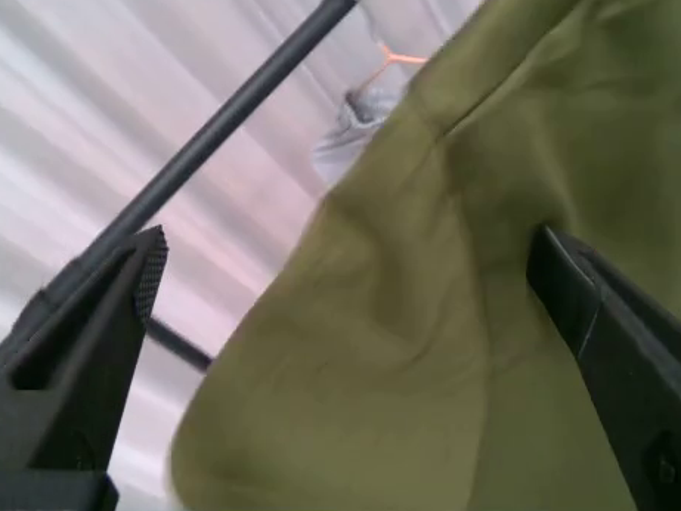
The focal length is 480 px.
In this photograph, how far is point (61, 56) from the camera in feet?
2.828

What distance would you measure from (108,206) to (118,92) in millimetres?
236

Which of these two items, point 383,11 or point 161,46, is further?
point 383,11

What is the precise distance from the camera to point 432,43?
1.251 m

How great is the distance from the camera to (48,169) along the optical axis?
36.10 inches

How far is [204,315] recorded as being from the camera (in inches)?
47.83

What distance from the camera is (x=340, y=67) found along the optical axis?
1.161 m

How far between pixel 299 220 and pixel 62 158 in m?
0.551

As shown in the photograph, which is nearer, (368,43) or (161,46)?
(161,46)

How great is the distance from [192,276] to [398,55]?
2.505 feet

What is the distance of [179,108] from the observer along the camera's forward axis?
999 millimetres

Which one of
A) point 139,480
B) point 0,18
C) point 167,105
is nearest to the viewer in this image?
point 0,18

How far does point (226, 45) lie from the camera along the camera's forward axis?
99.8 centimetres

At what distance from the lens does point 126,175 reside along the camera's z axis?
995 mm

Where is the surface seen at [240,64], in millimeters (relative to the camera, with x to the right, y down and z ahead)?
(-218, -414, 1024)

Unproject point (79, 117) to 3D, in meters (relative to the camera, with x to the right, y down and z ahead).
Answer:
(-0.517, -0.273, 0.912)

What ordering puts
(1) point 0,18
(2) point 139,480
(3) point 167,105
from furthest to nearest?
(2) point 139,480, (3) point 167,105, (1) point 0,18

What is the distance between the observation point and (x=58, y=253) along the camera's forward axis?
978 mm

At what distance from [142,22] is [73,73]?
0.544 ft

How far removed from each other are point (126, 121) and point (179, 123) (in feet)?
0.354

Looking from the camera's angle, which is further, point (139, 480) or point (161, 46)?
point (139, 480)

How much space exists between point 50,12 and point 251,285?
732 mm

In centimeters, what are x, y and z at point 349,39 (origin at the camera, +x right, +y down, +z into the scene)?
(2.0, -51.7, 114.7)
